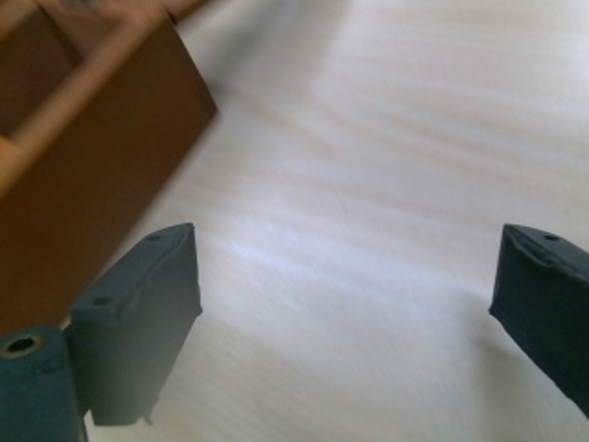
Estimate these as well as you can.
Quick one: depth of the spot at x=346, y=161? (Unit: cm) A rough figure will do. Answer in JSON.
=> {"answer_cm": 15}
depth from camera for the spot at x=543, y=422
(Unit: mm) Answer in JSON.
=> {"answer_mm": 100}
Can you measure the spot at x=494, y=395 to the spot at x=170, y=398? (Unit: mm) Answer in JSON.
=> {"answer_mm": 96}
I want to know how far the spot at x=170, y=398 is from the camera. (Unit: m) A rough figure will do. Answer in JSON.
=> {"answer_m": 0.13}
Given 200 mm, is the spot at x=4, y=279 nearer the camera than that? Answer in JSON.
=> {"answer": true}
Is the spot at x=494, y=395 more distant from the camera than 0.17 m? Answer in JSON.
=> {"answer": false}
